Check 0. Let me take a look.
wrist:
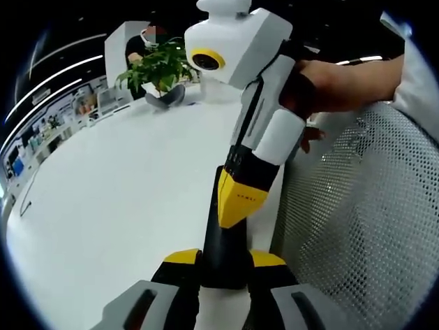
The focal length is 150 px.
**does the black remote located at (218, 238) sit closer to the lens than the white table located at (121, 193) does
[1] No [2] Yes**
2

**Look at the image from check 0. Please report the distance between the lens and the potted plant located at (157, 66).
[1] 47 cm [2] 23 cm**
1

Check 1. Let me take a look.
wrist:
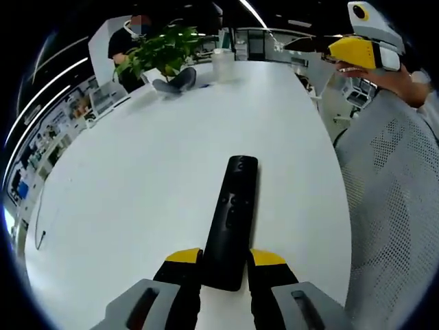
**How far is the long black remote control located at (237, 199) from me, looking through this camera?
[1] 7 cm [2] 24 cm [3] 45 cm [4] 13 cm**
4

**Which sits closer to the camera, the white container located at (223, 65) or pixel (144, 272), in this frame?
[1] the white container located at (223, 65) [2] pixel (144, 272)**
2

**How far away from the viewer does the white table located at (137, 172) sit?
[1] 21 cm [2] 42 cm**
1

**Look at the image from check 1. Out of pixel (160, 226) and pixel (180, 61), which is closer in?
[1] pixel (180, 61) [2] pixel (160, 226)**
2

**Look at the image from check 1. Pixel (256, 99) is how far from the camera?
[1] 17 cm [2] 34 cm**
2

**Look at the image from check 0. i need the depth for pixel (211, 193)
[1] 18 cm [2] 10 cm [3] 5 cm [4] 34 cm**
1

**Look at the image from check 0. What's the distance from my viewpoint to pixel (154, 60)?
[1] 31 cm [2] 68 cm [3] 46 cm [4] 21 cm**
3

